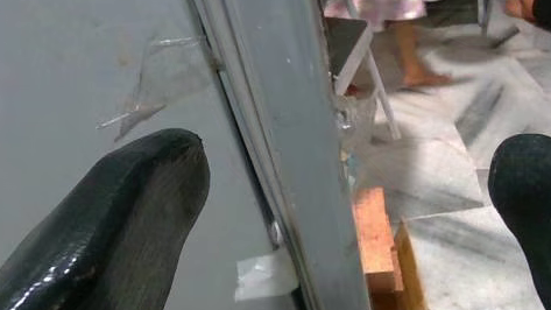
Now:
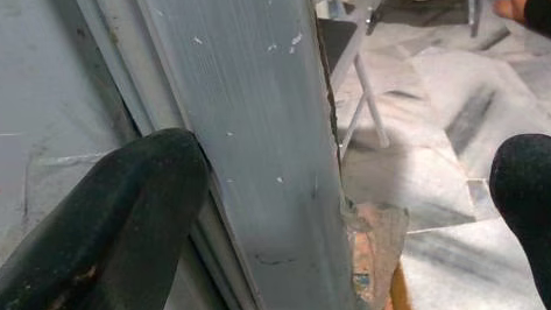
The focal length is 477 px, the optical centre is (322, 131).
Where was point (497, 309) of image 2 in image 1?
[503, 285]
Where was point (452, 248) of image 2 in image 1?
[461, 231]
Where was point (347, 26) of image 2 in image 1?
[358, 25]
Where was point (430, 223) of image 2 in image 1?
[440, 208]
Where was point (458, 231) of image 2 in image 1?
[466, 215]
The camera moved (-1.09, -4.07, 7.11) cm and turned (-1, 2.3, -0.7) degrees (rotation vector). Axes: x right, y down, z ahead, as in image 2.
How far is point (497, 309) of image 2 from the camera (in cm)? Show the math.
In image 1: (503, 285)
Lens distortion: small
Corrected for the turn = (503, 285) rotated by (1, -2.3, 0.7) degrees = (479, 276)
Disparity in y = 276 - 309 = -33 px
Pixels from centre = 276 - 131 = 145 px
Depth = (focal length * move down - pixels from centre * move ahead) / disparity = (477 * (-4.07) - 145 * 7.11) / (-33) = (-1941.39 - 1030.95) / (-33) = -2972.34 / (-33) = 90.1 cm
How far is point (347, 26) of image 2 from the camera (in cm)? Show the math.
In image 1: (358, 25)
Lens distortion: small
Corrected for the turn = (358, 25) rotated by (1, -2.3, 0.7) degrees = (340, 17)
Disparity in y = 17 - 26 = -9 px, too small to triangulate
Depth: about 104.1 cm
